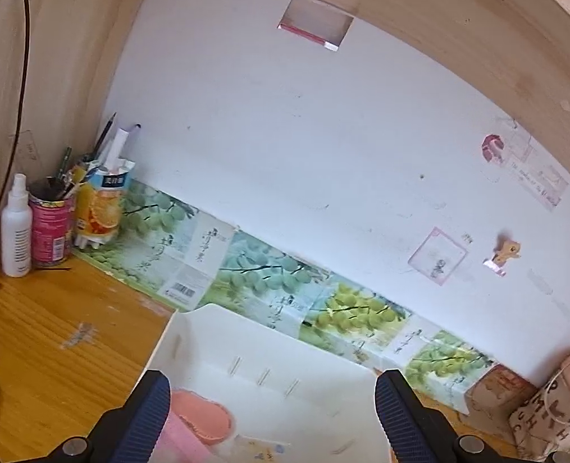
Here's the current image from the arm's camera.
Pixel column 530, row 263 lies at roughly 0.45 m from the camera.
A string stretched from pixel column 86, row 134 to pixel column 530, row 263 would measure 0.71 m.
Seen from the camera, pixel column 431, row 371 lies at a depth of 0.54 m.
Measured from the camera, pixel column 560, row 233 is 0.42 m away.
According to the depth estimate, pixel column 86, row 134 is 0.44 m from the camera.
